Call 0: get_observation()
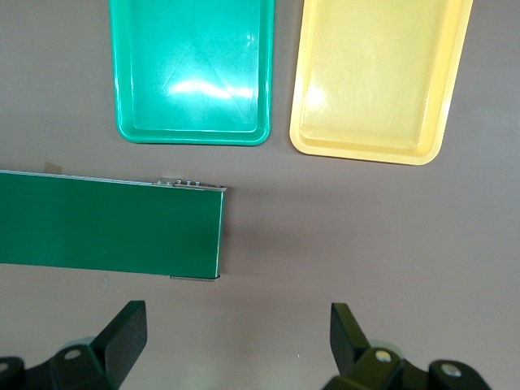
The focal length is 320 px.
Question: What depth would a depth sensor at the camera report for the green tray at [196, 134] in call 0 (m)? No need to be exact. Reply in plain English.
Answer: The depth is 0.54 metres.

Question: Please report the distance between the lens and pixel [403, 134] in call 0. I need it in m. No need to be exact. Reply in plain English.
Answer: About 0.56 metres.

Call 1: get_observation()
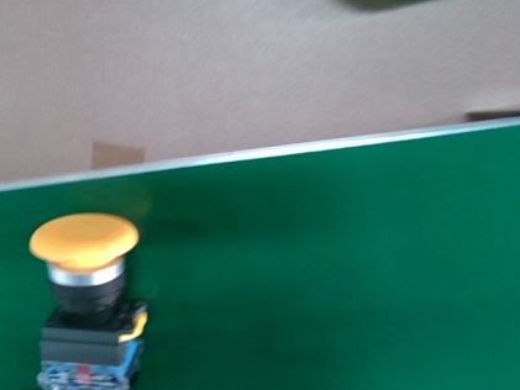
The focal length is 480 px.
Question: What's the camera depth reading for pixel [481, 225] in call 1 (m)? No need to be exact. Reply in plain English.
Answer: Roughly 0.20 metres.

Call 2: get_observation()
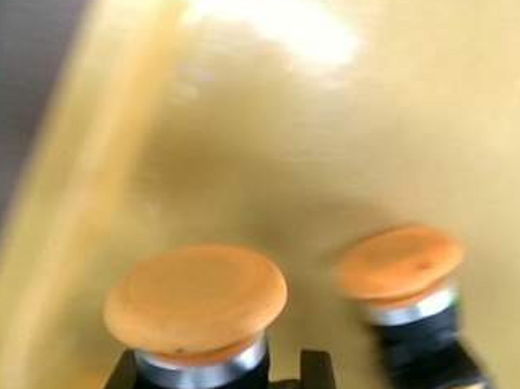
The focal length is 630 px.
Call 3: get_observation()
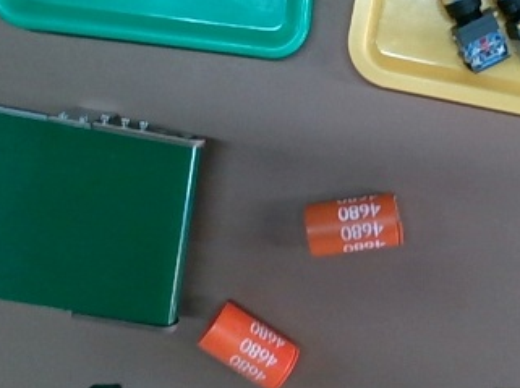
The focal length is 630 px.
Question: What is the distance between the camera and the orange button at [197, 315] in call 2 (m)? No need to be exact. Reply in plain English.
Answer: I'd estimate 0.13 metres.

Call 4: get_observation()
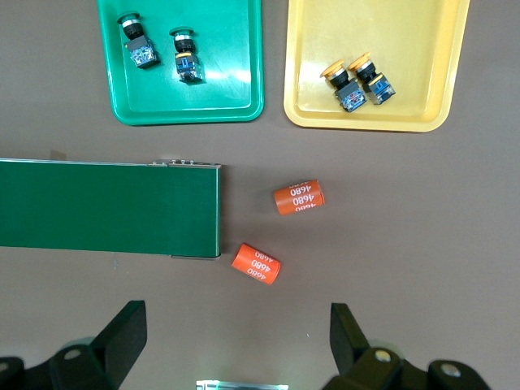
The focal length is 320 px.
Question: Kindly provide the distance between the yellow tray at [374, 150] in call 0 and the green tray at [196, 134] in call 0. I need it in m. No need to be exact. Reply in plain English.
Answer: 0.31 metres or so.

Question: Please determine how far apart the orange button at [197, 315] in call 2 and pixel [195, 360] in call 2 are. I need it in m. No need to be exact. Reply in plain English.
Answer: Around 0.01 metres.

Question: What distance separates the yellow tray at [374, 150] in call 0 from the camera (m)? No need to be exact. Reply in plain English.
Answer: Around 0.55 metres.

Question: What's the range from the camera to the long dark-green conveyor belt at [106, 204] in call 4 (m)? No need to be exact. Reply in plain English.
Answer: It's 0.51 metres away.

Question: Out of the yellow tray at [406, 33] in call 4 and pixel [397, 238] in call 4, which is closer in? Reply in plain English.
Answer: That would be the yellow tray at [406, 33] in call 4.

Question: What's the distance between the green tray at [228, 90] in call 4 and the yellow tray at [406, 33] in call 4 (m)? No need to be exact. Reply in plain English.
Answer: Close to 0.30 metres.

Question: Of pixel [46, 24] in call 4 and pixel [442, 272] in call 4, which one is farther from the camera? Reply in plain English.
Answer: Probably pixel [442, 272] in call 4.

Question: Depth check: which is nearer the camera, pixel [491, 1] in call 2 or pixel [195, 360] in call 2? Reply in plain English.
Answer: Pixel [195, 360] in call 2, it seems.

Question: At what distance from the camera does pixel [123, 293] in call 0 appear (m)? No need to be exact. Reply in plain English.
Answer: Depth: 0.60 metres.

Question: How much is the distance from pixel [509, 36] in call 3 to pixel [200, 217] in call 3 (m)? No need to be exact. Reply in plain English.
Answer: approx 0.31 metres

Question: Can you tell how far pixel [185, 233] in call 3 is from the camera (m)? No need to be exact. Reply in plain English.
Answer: That's 0.51 metres.

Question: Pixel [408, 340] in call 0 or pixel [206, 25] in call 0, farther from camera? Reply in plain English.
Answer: It would be pixel [408, 340] in call 0.

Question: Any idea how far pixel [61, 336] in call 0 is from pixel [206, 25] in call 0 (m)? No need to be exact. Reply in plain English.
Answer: About 0.64 metres apart.

